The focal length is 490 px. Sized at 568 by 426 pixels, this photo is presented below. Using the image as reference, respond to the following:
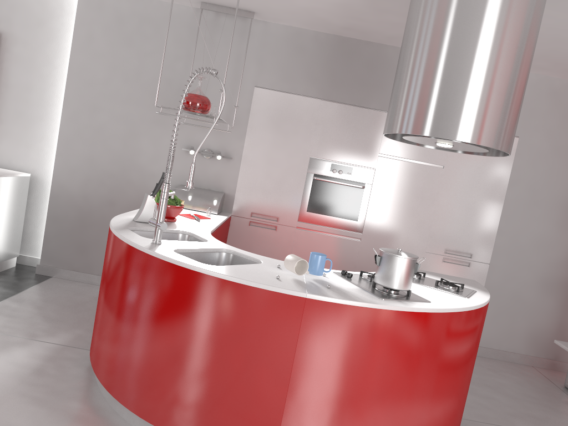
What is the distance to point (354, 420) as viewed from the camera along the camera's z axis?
2.18m

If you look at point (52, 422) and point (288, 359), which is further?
point (52, 422)

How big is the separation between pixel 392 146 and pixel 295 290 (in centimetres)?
266

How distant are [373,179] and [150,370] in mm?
2763

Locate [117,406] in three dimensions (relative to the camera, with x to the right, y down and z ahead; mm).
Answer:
(-851, 987, 2512)

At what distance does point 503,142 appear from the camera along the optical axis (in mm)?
2320

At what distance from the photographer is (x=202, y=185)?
444 cm

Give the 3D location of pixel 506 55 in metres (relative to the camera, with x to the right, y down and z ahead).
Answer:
(1.01, -0.72, 2.24)

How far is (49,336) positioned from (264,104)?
252 cm

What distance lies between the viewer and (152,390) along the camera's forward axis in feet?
7.52

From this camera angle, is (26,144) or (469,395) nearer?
(469,395)

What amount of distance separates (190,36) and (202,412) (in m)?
3.27

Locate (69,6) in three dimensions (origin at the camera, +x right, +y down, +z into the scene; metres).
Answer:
(-1.96, -1.89, 4.50)

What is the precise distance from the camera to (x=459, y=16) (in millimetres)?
2241

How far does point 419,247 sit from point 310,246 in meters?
0.99

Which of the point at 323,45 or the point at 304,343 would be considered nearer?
the point at 304,343

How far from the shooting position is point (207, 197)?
421cm

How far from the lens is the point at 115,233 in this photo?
2.62 meters

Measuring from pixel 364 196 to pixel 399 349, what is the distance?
238 centimetres

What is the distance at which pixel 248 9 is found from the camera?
406 cm

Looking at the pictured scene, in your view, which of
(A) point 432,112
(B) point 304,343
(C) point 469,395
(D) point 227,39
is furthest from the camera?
(D) point 227,39

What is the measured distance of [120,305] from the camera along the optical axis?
8.14 feet

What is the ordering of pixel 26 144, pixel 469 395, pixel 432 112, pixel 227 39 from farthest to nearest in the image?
1. pixel 26 144
2. pixel 227 39
3. pixel 469 395
4. pixel 432 112
